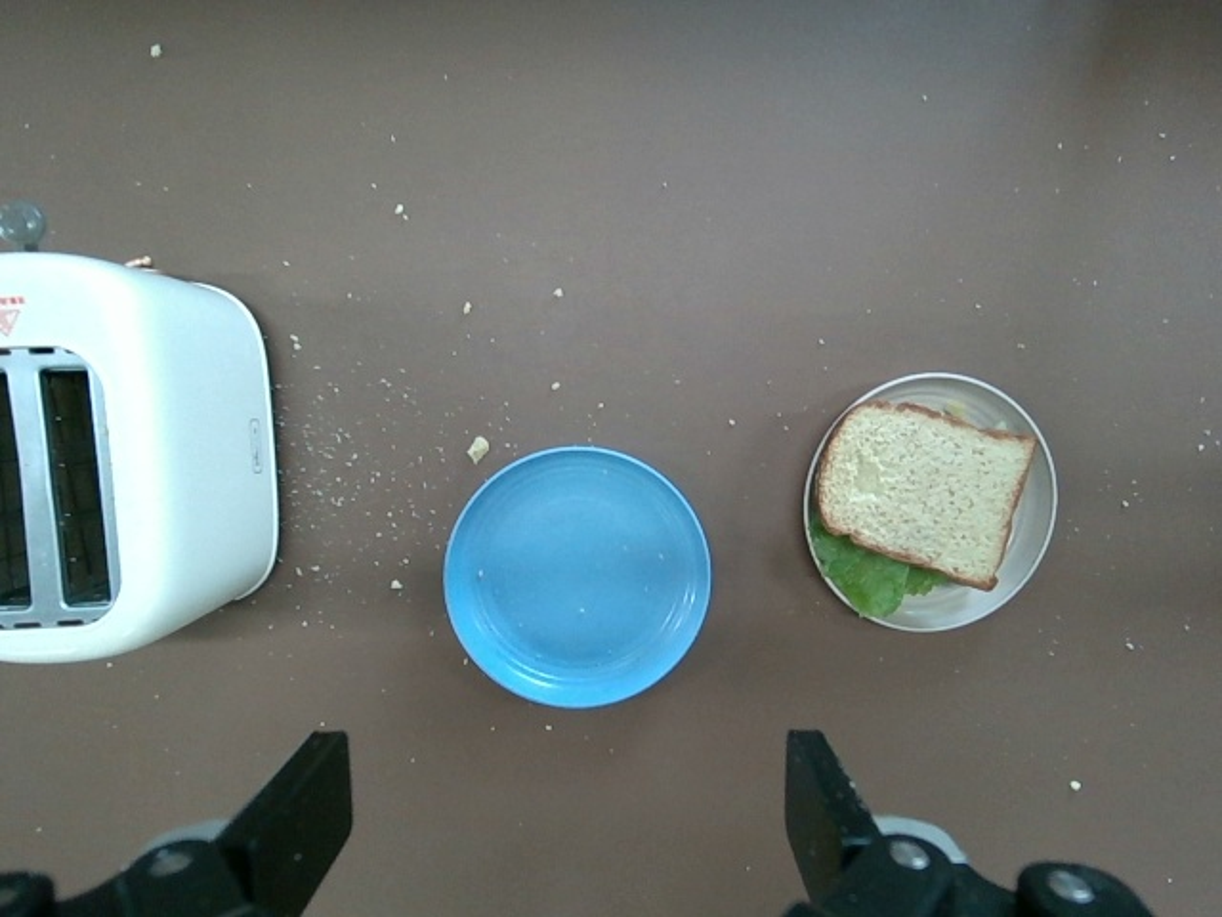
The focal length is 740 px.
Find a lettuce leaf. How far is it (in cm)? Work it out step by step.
Location: (875, 581)
Edge pixels: (850, 604), (876, 552)
Apparent size = √((876 - 850)² + (604 - 552)²) = 58 px
Physical size ≈ 4.3 cm
Depth = focal length · physical size / apparent size = 740 · 4.3 / 58 = 54.9 cm
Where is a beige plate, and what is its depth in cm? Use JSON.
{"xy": [951, 606], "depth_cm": 57.7}
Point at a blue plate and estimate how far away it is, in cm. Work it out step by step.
Location: (579, 572)
Edge pixels: (445, 576), (709, 576)
Apparent size = 709 - 445 = 264 px
Physical size ≈ 19.6 cm
Depth = focal length · physical size / apparent size = 740 · 19.6 / 264 = 54.9 cm
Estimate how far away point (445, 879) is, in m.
0.59
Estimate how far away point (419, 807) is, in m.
0.58
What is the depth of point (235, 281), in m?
0.54
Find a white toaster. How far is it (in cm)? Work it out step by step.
Location: (138, 453)
Edge pixels: (139, 270), (139, 646)
Apparent size = 646 - 270 = 376 px
Physical size ≈ 20.9 cm
Depth = focal length · physical size / apparent size = 740 · 20.9 / 376 = 41.1 cm
